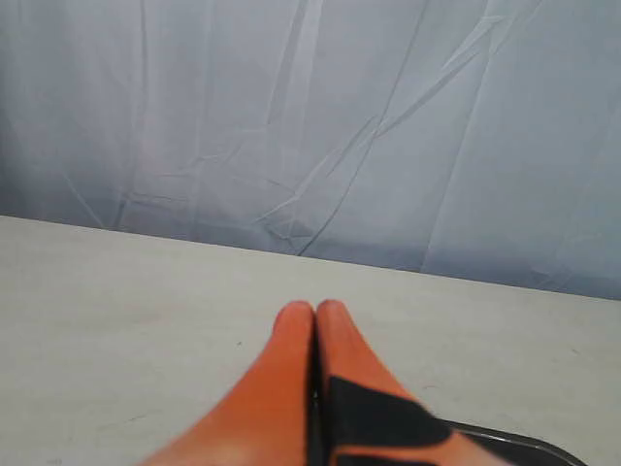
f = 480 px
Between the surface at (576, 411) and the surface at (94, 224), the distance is 66 cm.
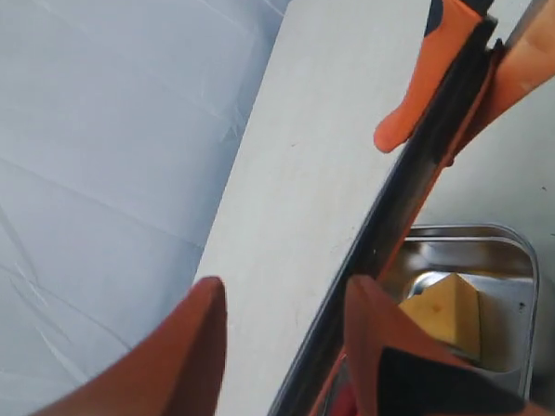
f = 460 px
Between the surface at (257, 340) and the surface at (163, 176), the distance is 35 cm.
